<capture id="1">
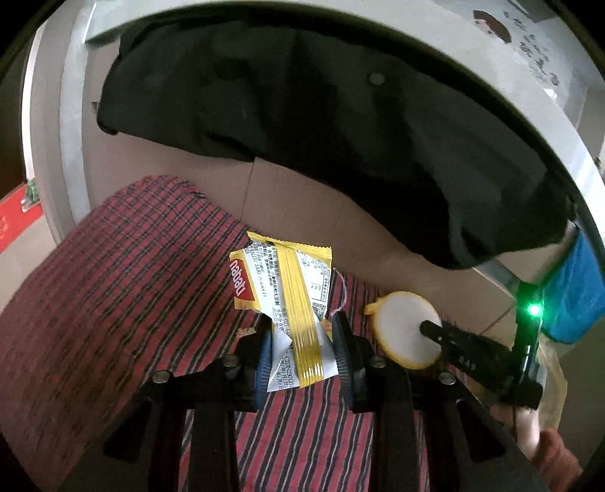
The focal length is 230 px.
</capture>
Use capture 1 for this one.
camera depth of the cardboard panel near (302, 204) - 0.274 m
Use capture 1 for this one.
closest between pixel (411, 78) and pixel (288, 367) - pixel (288, 367)
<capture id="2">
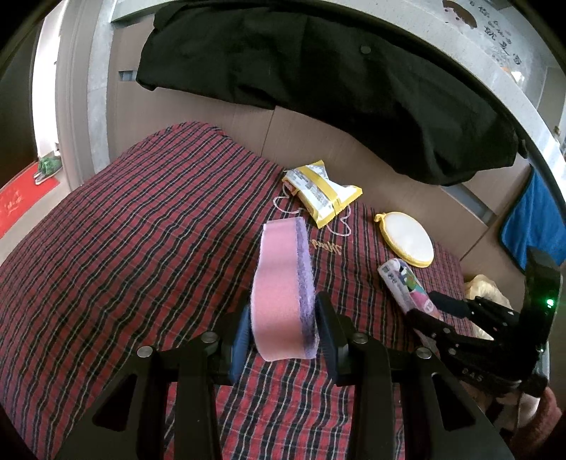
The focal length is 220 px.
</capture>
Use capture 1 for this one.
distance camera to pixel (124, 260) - 0.194 m
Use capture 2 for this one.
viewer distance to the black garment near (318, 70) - 0.221 m
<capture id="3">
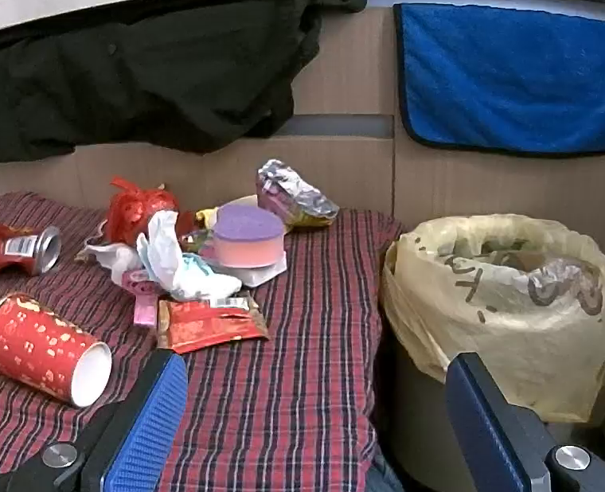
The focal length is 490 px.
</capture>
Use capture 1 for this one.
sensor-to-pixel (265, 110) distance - 0.204 m
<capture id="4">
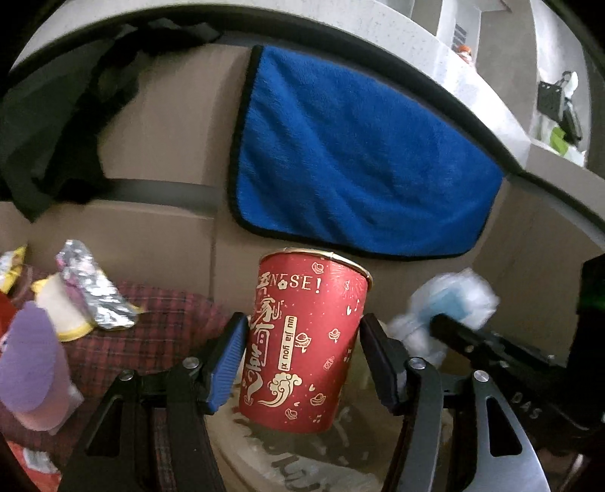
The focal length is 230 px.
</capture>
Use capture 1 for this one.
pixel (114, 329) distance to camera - 0.147 m
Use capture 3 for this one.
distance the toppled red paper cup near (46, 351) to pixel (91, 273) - 0.204 m
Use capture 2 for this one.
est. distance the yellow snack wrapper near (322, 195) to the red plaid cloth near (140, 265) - 0.212 m
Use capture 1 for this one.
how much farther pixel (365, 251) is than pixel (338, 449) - 0.144 m
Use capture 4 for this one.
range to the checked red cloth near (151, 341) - 0.172 m
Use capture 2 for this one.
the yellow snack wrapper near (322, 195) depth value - 0.259 m
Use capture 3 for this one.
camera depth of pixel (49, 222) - 0.635 m
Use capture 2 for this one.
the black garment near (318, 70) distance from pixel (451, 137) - 0.196 m
